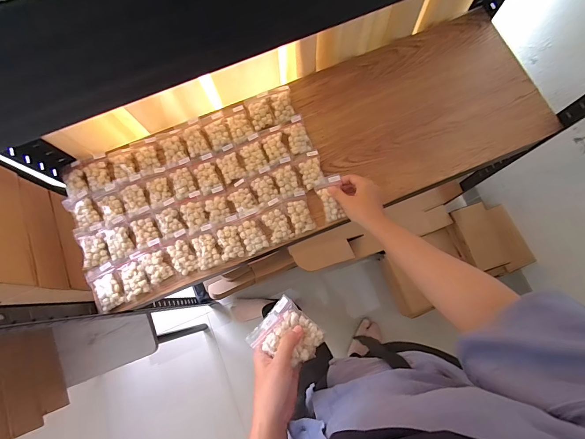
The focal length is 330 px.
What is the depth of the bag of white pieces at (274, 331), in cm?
38.9
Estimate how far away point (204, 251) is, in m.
0.556
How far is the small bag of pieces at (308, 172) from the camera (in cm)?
58.7
